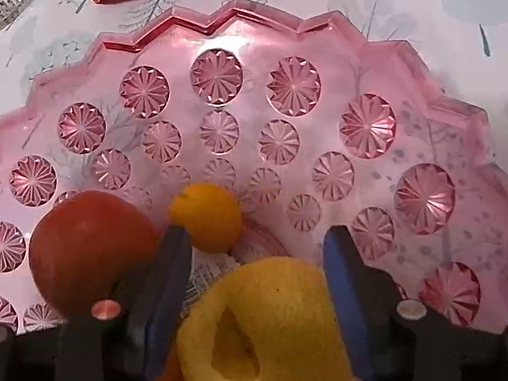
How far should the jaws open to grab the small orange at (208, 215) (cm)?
3.6 cm
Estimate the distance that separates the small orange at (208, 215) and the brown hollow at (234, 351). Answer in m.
0.074 m
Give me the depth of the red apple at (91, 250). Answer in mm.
146 mm
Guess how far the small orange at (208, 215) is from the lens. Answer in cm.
18.2 cm
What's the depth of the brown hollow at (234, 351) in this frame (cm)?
11.9 cm
